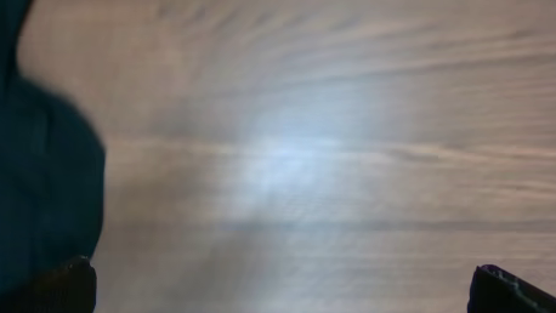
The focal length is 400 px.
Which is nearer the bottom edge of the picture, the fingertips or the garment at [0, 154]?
The fingertips are closer to the bottom edge than the garment at [0, 154].

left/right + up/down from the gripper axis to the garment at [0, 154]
Shift 23.2 cm left and 8.0 cm down.

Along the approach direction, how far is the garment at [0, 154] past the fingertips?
Close to 21.1 cm.

